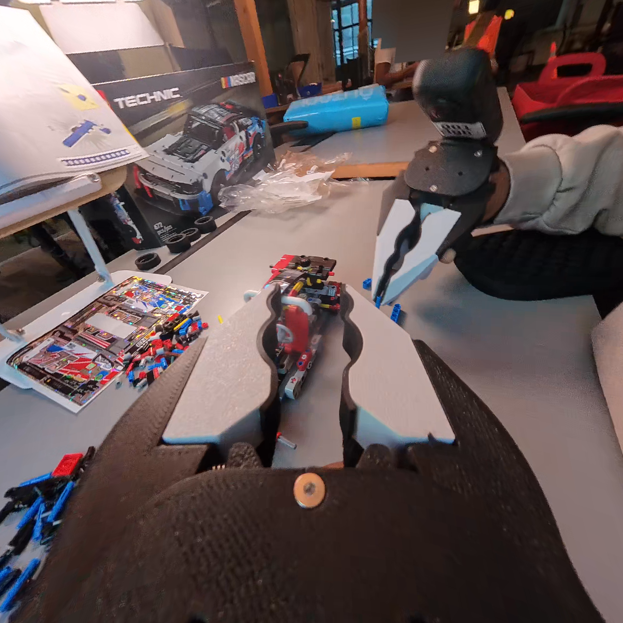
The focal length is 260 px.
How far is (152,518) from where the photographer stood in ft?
0.152

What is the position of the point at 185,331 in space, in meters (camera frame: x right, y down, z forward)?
(-0.158, 0.025, 0.327)

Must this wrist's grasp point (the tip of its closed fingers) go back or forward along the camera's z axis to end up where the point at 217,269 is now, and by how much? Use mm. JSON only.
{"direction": "forward", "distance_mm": 294}

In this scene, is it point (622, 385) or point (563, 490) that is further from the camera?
point (622, 385)

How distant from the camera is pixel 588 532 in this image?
0.148m

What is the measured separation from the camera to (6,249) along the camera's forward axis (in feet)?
8.634

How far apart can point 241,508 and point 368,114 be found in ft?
3.899

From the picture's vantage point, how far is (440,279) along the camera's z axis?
1.090ft

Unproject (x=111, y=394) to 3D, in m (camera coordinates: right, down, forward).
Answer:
(-0.212, 0.088, 0.277)

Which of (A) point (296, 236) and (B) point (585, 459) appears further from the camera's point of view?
(A) point (296, 236)

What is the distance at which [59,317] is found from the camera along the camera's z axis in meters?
0.389

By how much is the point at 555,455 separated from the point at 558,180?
268 mm

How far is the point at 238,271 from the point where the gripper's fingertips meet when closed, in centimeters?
30.6

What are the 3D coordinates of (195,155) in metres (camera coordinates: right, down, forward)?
(-0.242, -0.326, 0.547)

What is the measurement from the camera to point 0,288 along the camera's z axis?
2.192 metres

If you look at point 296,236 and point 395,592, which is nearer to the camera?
point 395,592

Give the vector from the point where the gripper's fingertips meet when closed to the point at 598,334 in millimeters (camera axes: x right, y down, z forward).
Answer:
(243, 34, 69)

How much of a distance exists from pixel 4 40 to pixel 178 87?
23.8 cm

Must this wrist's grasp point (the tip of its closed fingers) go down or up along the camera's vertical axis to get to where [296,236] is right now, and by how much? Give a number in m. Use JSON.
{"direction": "up", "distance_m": 0.127}

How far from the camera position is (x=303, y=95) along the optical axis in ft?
10.424

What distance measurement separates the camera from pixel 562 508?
15.7cm

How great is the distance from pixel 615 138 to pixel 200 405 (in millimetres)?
425

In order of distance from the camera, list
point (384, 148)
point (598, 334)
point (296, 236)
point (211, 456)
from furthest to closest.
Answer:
point (384, 148) → point (296, 236) → point (598, 334) → point (211, 456)

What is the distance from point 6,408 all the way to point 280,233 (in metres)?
0.439

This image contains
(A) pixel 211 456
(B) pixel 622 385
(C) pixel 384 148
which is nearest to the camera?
(A) pixel 211 456

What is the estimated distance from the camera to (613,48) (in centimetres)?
299.7

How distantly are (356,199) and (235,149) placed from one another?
306mm
